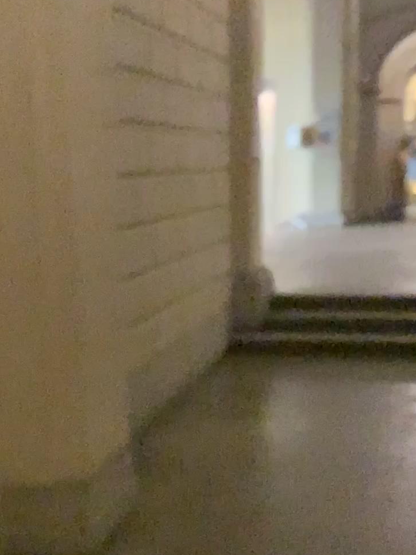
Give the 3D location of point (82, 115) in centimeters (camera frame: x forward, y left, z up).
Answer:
(337, 45, 57)

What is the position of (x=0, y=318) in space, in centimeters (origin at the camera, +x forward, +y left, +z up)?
(337, 75, -15)

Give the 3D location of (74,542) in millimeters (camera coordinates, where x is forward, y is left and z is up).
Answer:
(3461, 508, -1006)

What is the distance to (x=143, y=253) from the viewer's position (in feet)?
13.8

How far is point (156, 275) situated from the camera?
178 inches

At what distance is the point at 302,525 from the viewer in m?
3.87

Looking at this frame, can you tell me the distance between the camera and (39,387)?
3412mm

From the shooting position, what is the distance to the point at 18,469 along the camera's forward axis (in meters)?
3.39

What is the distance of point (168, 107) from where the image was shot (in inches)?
193

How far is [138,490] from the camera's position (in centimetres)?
419

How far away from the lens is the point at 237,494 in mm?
4233

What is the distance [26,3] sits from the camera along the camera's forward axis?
3.30 metres
